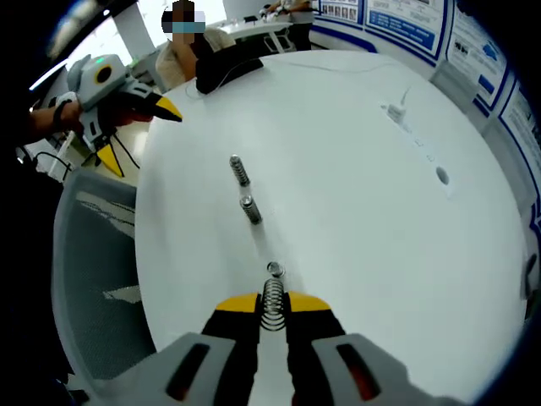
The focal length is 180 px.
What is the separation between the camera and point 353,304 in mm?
179

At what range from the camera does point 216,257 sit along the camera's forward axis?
22.1cm

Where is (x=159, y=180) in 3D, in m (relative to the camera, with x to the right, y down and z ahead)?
(-0.222, -0.056, 0.290)

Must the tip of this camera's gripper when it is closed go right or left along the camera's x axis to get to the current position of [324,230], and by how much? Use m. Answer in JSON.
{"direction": "right", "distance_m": 0.061}

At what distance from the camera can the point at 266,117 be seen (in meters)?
0.323

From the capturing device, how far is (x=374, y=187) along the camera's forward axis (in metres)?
0.238

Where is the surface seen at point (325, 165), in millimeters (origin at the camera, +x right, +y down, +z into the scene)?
(80, -68, 261)

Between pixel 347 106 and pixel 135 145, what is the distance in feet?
7.807

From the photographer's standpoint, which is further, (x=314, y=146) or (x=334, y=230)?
(x=314, y=146)

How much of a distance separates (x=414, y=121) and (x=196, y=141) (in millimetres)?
511

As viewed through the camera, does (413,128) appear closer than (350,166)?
No

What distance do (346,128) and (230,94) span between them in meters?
0.306

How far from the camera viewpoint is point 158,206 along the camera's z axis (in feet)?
0.873

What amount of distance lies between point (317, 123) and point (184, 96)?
0.439 metres

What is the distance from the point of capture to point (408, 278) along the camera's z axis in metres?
0.178

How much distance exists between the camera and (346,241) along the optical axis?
21.2 cm

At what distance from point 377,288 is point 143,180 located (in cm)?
45.3

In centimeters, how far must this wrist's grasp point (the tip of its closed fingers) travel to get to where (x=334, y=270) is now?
10.2

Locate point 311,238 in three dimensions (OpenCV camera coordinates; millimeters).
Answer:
(47, 36, 219)

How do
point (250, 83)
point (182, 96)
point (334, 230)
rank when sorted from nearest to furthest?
point (334, 230) < point (250, 83) < point (182, 96)

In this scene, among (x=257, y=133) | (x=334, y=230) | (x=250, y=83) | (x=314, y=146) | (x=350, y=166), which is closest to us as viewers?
(x=334, y=230)

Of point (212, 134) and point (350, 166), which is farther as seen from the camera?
point (212, 134)

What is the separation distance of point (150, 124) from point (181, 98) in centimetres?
12.9

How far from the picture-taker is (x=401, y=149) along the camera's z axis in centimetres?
26.2

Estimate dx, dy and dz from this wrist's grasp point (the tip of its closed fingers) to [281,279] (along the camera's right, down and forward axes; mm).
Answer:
(6, 22, 77)

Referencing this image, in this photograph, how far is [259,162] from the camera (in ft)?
0.904

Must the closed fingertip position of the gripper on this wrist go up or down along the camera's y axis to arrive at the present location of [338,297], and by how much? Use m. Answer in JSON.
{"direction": "down", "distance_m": 0.044}
